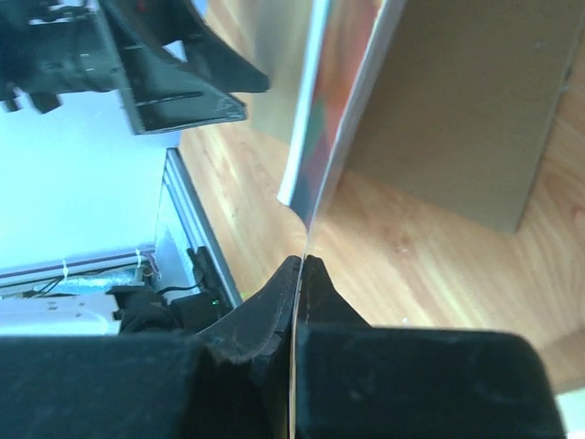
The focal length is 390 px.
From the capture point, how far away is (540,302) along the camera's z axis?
19.5 cm

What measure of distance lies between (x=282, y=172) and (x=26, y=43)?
0.772 feet

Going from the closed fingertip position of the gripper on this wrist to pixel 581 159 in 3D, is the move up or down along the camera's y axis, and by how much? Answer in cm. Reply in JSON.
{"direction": "up", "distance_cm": 4.5}

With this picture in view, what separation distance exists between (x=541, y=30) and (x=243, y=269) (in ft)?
1.331

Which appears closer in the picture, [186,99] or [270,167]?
[186,99]

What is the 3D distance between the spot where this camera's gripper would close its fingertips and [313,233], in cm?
21.4

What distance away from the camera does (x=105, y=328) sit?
1.511 ft

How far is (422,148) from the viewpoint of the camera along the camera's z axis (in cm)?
24.3

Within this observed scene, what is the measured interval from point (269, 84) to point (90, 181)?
465mm

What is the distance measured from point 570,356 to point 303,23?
1.005 ft

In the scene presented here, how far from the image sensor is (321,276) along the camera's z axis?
0.117 metres

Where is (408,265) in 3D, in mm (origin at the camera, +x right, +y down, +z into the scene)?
(81, 32, 270)

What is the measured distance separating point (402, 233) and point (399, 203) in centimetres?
2.1

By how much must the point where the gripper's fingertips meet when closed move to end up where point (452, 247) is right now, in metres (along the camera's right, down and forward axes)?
(0.096, 0.000, 0.087)

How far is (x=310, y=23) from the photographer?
1.064 feet

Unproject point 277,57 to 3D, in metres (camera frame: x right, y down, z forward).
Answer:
(-0.014, -0.155, 0.373)

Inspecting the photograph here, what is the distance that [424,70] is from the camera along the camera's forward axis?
23.4 centimetres

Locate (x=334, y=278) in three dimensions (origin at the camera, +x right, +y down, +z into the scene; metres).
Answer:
(0.037, 0.052, 0.345)

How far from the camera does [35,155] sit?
24.28 inches

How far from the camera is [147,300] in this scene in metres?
0.511

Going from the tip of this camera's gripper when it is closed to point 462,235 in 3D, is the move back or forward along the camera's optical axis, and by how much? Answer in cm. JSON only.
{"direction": "forward", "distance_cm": 7.9}

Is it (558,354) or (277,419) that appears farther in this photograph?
(558,354)

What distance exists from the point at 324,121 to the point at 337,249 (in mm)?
107

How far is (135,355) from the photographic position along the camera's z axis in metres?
0.034

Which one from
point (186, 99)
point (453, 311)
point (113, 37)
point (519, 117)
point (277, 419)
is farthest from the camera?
point (186, 99)

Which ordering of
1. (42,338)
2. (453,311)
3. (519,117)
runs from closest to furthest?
(42,338), (519,117), (453,311)

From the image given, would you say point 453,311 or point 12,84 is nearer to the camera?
point 453,311
